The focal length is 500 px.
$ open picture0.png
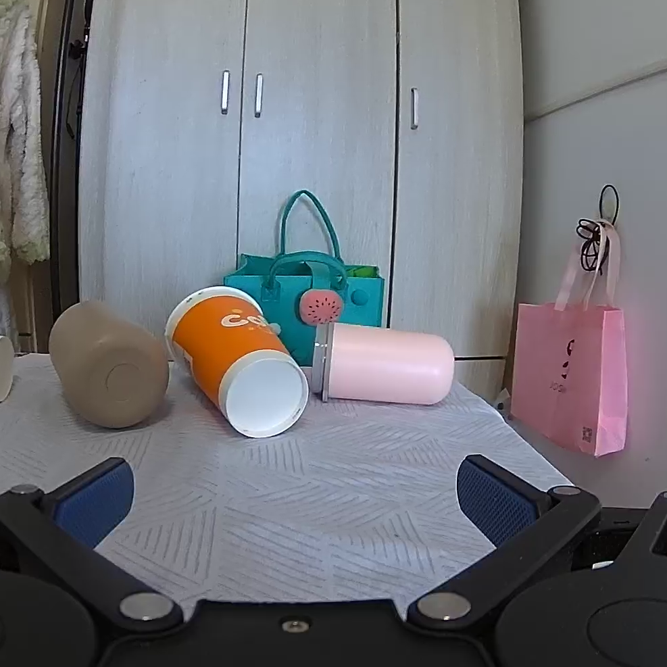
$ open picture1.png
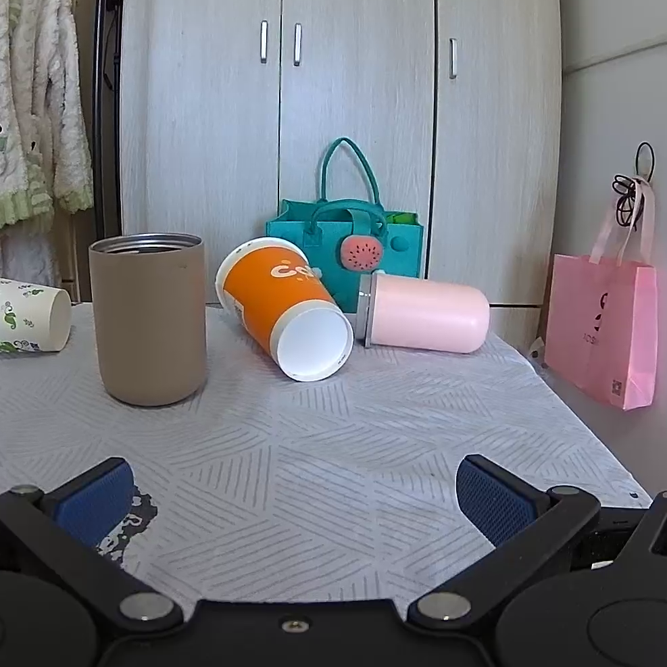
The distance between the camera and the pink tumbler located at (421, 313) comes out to 15.9in.
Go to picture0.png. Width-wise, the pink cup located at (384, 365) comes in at 2.3in.
